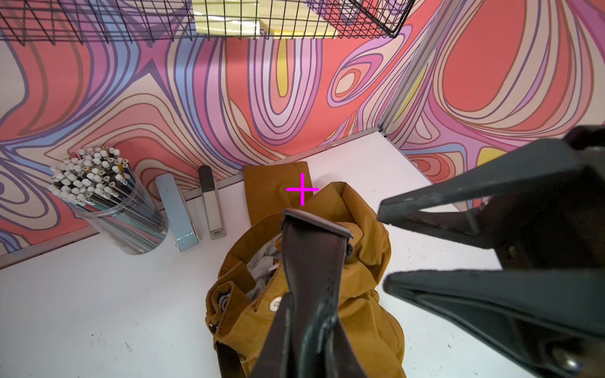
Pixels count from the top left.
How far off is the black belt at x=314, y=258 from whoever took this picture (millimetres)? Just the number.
97
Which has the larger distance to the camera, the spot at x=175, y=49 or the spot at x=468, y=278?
spot at x=175, y=49
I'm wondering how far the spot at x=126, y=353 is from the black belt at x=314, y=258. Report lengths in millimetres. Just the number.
418
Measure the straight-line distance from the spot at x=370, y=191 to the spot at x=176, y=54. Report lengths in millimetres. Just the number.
528
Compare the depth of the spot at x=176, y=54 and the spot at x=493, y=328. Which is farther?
spot at x=176, y=54
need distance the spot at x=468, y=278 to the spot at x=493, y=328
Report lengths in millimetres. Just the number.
32
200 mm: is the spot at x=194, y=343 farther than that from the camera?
Yes.
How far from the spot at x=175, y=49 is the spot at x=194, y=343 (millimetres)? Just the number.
439
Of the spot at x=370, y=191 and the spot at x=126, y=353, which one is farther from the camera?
spot at x=370, y=191
